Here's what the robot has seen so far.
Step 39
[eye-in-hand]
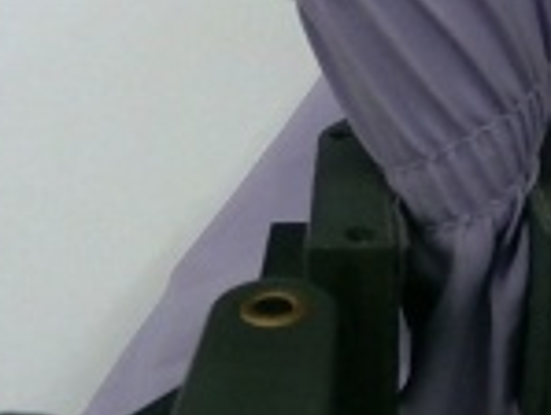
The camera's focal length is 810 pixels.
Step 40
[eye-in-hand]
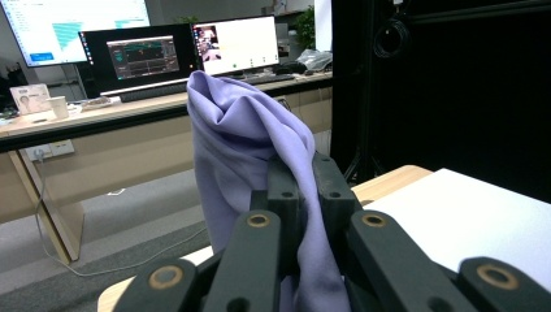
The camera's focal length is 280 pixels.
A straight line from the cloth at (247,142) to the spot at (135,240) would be 182 cm long.
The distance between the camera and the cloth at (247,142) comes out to 12 cm.
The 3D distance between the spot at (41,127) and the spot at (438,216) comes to 146 cm.
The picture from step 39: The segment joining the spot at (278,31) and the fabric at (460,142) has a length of 22 cm.
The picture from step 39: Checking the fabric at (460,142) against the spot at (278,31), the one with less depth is the fabric at (460,142).
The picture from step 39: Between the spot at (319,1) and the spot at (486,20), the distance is 2 cm.
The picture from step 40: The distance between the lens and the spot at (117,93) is 170 cm.
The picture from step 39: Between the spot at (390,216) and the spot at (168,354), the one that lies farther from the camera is the spot at (168,354).
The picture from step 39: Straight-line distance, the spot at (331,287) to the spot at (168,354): 15 cm.
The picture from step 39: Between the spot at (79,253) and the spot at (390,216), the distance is 18 cm.
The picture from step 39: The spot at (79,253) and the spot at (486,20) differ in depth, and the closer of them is the spot at (486,20).
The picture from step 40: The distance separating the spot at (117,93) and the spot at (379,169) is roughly 162 cm.
